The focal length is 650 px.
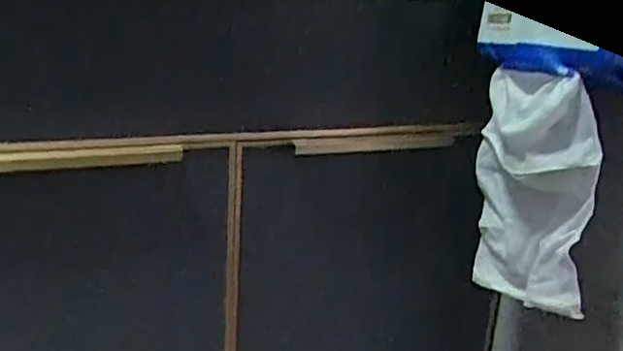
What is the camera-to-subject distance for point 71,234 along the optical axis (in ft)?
2.121

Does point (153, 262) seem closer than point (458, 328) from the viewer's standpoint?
Yes

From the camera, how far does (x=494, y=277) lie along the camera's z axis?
2.413ft

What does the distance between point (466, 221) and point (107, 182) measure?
17.04 inches

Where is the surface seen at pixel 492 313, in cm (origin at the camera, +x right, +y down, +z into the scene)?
(23.8, 18.2, 86.0)

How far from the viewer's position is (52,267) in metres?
0.661

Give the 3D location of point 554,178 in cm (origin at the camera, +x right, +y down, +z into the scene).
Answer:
(23.7, 0.3, 63.8)

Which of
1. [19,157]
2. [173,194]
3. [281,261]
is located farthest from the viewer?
[281,261]

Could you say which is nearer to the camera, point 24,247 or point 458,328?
point 24,247

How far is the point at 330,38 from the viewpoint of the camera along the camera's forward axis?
2.395ft

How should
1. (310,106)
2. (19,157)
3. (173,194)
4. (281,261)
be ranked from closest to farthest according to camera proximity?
(19,157), (173,194), (281,261), (310,106)

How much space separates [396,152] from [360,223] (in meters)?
0.098

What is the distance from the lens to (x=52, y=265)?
65.7cm

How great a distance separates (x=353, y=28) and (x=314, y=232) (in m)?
0.236

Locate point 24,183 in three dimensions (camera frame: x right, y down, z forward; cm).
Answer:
(-26.1, 0.8, 59.5)

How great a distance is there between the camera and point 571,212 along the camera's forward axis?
0.629 metres

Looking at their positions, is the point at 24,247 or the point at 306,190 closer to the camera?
the point at 24,247

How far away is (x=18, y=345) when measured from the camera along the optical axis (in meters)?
0.678

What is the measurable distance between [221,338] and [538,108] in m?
0.444

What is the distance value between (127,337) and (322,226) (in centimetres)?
25.3

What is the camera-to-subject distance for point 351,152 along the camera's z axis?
0.713m

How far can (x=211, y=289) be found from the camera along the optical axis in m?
0.752

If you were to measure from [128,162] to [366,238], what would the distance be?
0.302 m
